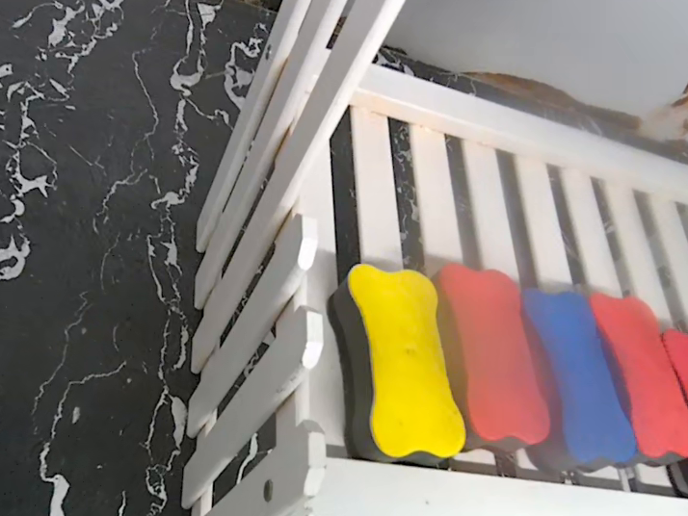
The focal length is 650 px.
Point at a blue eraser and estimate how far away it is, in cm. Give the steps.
Position in the image: (595, 438)
Endpoints: (576, 292), (584, 469)
Size in the image = √((584 − 576)² + (469 − 292)²) = 177 px
Real size ≈ 7.2 cm
Distance from the camera = focal length × real size ÷ size in the image = 650 × 7.2 ÷ 177 = 26.4 cm
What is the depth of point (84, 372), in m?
0.348
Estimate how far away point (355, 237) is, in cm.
29.1
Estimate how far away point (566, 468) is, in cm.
25.0
